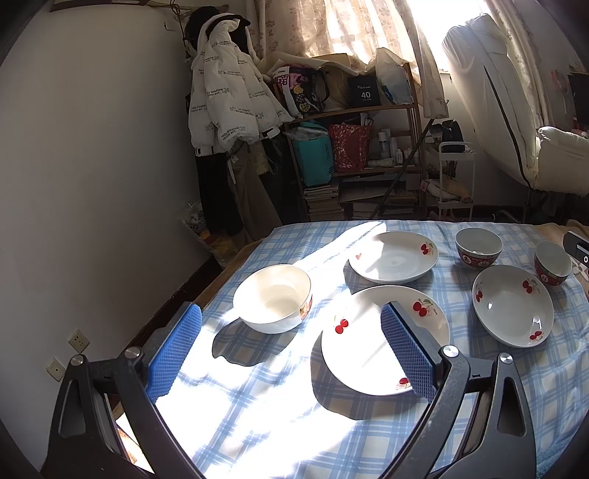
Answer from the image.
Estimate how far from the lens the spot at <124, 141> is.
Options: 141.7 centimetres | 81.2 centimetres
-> 81.2 centimetres
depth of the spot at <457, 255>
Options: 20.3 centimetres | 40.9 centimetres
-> 40.9 centimetres
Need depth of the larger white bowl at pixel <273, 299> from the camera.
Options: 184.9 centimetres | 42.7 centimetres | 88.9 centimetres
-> 42.7 centimetres
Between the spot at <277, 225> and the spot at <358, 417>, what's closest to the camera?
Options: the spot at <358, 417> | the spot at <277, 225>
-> the spot at <358, 417>
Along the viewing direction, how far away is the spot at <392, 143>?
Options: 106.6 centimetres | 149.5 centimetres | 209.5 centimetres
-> 106.6 centimetres
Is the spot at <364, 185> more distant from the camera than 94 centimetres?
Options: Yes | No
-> Yes
